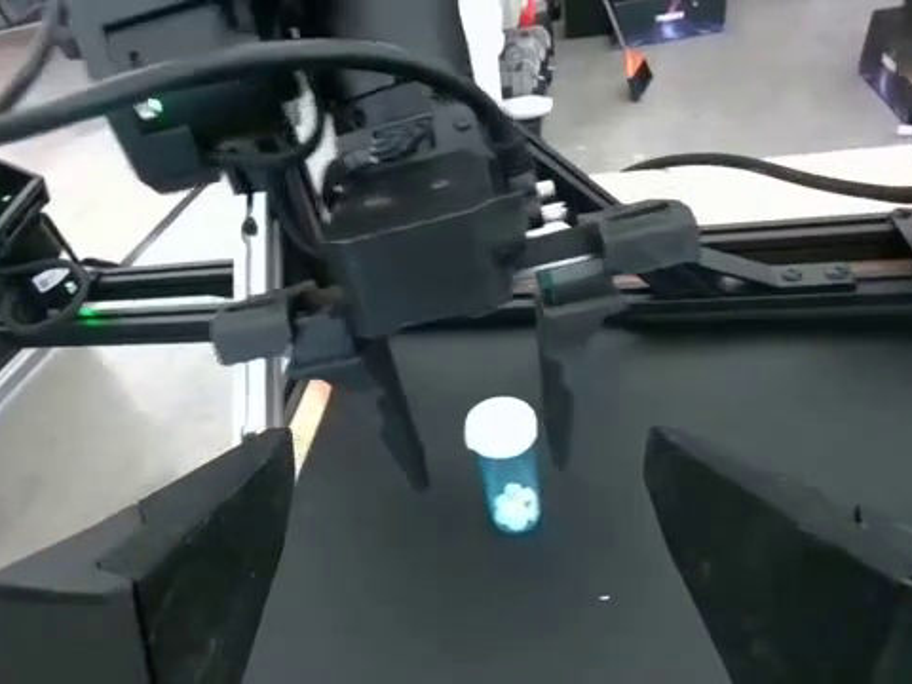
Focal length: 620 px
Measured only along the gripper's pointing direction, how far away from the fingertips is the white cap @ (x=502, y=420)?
11.3 cm

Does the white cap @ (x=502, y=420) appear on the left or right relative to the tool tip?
right

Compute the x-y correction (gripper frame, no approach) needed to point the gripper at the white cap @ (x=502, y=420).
right 2.4 cm and down 5.3 cm

